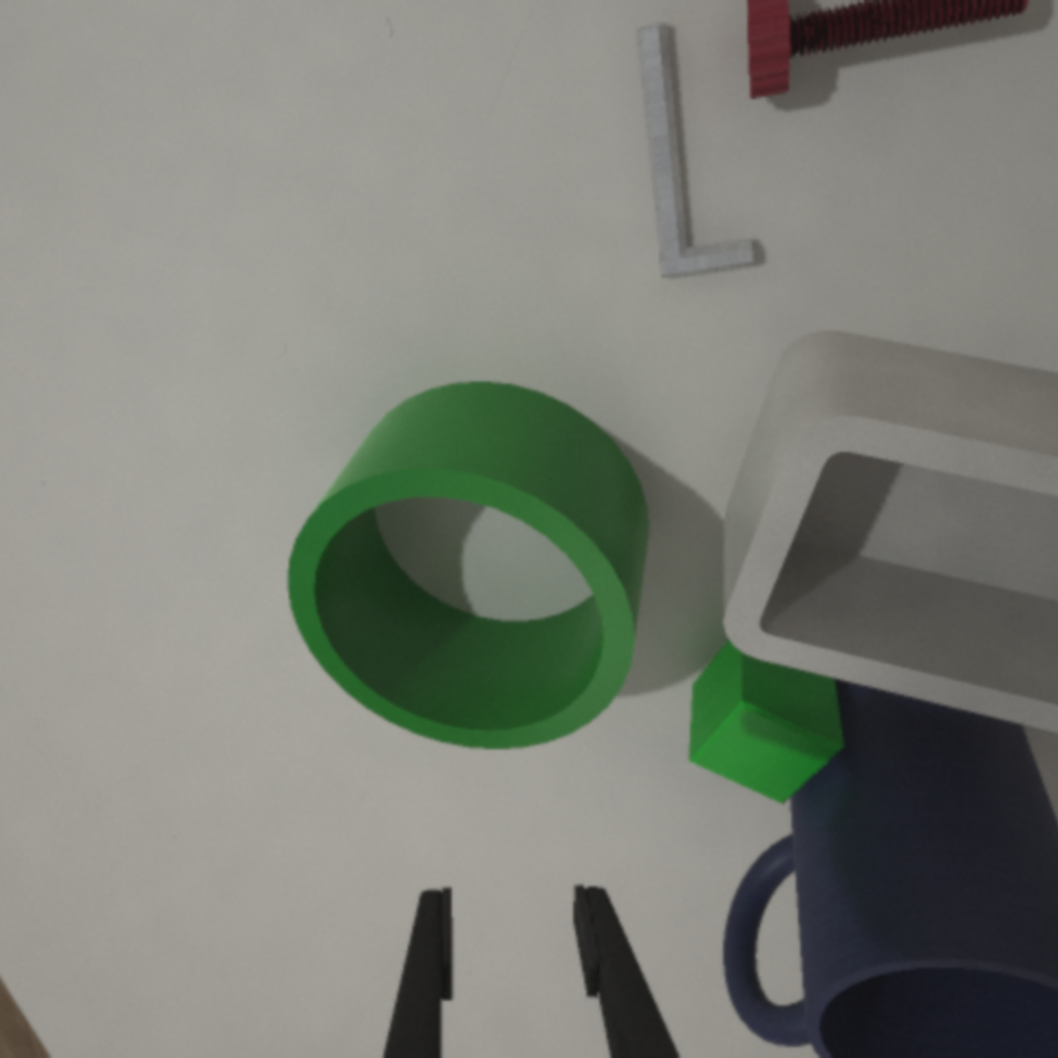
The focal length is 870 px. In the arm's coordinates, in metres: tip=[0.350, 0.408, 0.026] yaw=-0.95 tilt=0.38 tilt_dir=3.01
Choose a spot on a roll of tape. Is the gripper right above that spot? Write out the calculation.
Roll of tape: pixel (444, 644)
Going straight down, the gripper lands at: (599, 512)
Error right in the image ~ -0.042 m
Error up in the image ~ -0.044 m
Image right, in the arm's axes = (cos(yaw), sin(yaw)) = (cos(-0.95), sin(-0.95)) = (0.582, -0.813)
Image up, in the arm's axes = (-sin(yaw), cos(yaw)) = (0.813, 0.582)
Move = error right * image right + error up * image up = -0.042 * (0.582, -0.813) + (-0.044) * (0.813, 0.582) = (-0.060, 0.009) m
Target = tip + move = (0.350, 0.408) + (-0.060, 0.009) = (0.290, 0.417) m
Length of the move = sqrt((-0.060)**2 + 0.009**2) = 0.061 m
Lined up (within 0.02 m)? 0.061 >= 0.02, so no
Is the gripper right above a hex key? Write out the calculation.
Hex key: pixel (668, 168)
Going straight down, the gripper lands at: (599, 512)
Error right in the image ~ 0.007 m
Error up in the image ~ 0.094 m
Image right, in the arm's axes = (cos(yaw), sin(yaw)) = (cos(-0.95), sin(-0.95)) = (0.582, -0.813)
Image up, in the arm's axes = (-sin(yaw), cos(yaw)) = (0.813, 0.582)
Move = error right * image right + error up * image up = 0.007 * (0.582, -0.813) + 0.094 * (0.813, 0.582) = (0.080, 0.049) m
Target = tip + move = (0.350, 0.408) + (0.080, 0.049) = (0.430, 0.457) m
Length of the move = sqrt(0.080**2 + 0.049**2) = 0.094 m
Lined up (within 0.02 m)? 0.094 >= 0.02, so no
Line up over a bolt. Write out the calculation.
Bolt: pixel (847, 27)
Going straight down, the gripper lands at: (599, 512)
Error right in the image ~ 0.036 m
Error up in the image ~ 0.123 m
Image right, in the arm's axes = (cos(yaw), sin(yaw)) = (cos(-0.95), sin(-0.95)) = (0.582, -0.813)
Image up, in the arm's axes = (-sin(yaw), cos(yaw)) = (0.813, 0.582)
Move = error right * image right + error up * image up = 0.036 * (0.582, -0.813) + 0.123 * (0.813, 0.582) = (0.121, 0.042) m
Target = tip + move = (0.350, 0.408) + (0.121, 0.042) = (0.471, 0.450) m
Length of the move = sqrt(0.121**2 + 0.042**2) = 0.128 m
Lined up already (within 0.02 m)? 0.128 >= 0.02, so no
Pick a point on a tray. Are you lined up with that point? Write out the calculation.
Tray: pixel (953, 545)
Going straight down, the gripper lands at: (599, 512)
Error right in the image ~ 0.091 m
Error up in the image ~ 0.006 m, after correcting for the viewing angle (in raw pixels, the point is below the landing spot)
Image right, in the arm's axes = (cos(yaw), sin(yaw)) = (cos(-0.95), sin(-0.95)) = (0.582, -0.813)
Image up, in the arm's axes = (-sin(yaw), cos(yaw)) = (0.813, 0.582)
Move = error right * image right + error up * image up = 0.091 * (0.582, -0.813) + 0.006 * (0.813, 0.582) = (0.058, -0.070) m
Target = tip + move = (0.350, 0.408) + (0.058, -0.070) = (0.408, 0.338) m
Length of the move = sqrt(0.058**2 + (-0.070)**2) = 0.091 m
Lined up (within 0.02 m)? 0.091 >= 0.02, so no
